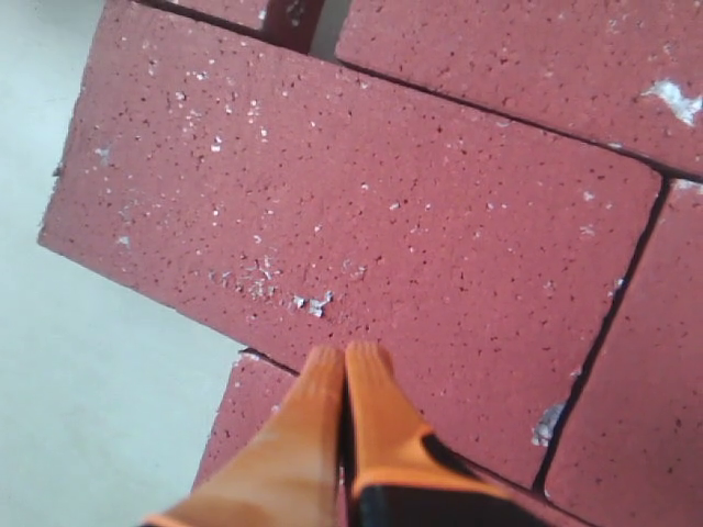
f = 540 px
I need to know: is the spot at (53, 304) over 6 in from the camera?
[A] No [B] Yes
B
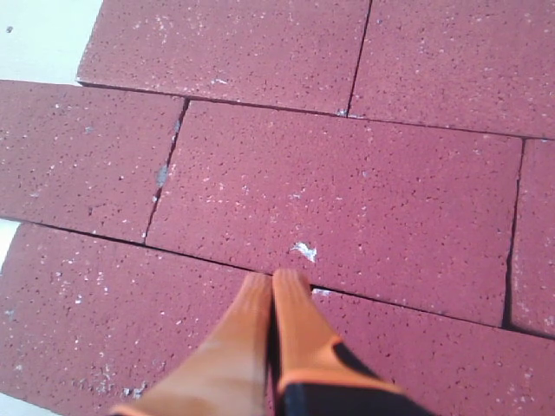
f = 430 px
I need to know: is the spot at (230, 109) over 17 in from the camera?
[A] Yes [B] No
B
